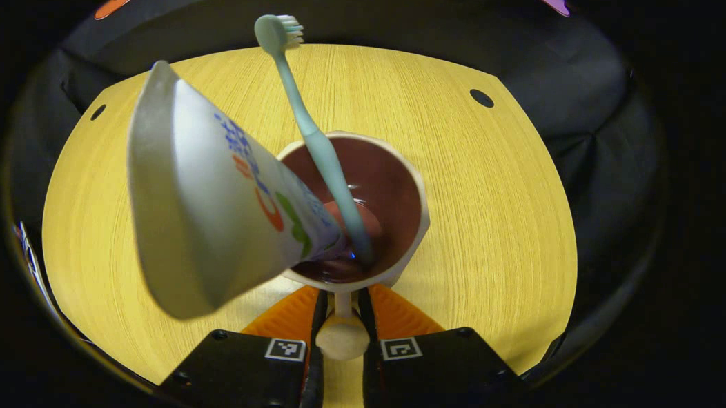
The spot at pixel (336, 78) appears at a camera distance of 28.2 cm.
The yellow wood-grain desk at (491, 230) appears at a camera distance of 22.2 cm.
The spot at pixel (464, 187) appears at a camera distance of 23.6 cm.
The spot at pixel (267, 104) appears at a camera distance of 24.1 cm.
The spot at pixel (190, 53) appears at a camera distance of 26.0 cm.
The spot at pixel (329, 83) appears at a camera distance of 27.5 cm.
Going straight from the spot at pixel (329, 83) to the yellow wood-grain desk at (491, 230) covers 31.0 cm.
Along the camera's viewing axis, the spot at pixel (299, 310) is 9.7 cm out.
